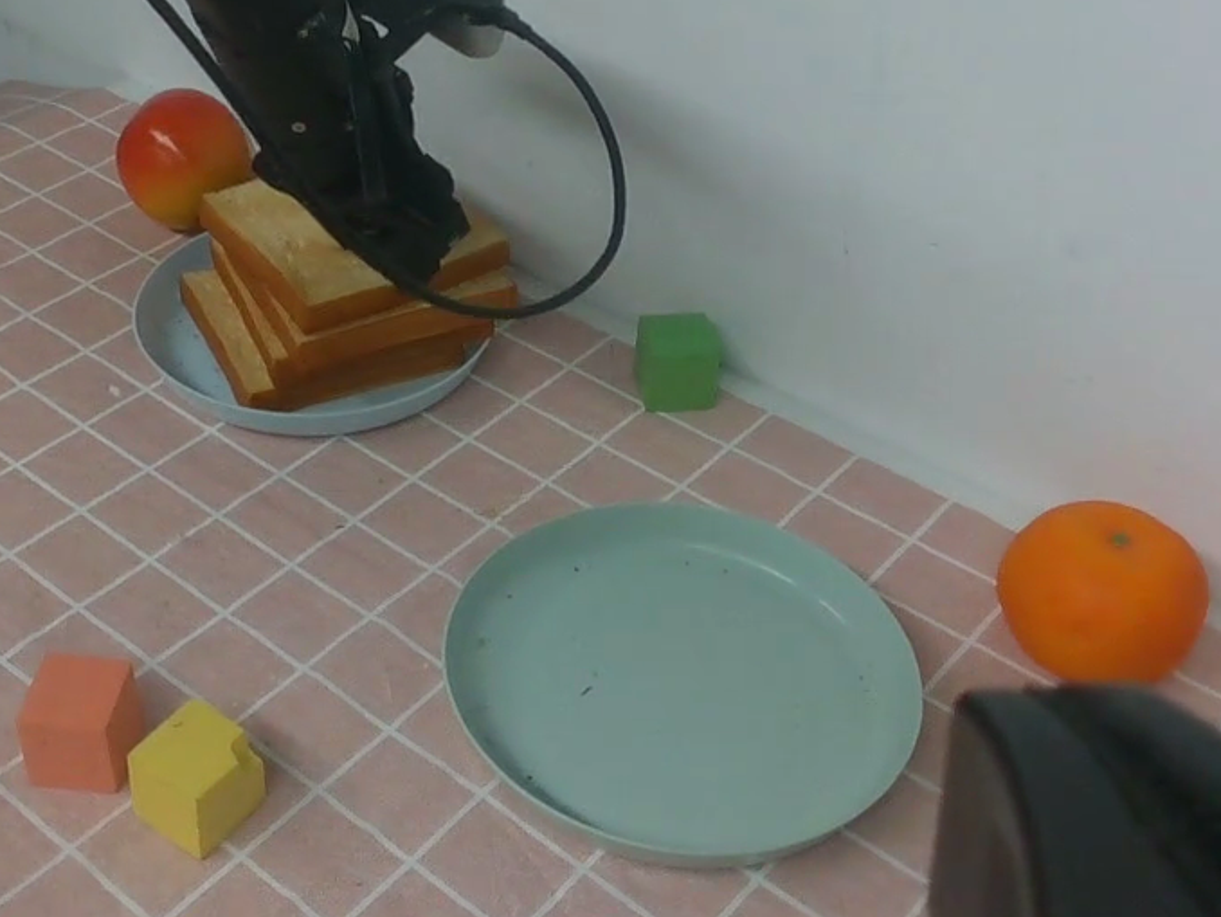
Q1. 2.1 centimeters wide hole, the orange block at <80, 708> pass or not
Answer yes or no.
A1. no

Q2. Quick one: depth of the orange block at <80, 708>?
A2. approximately 61.1 centimeters

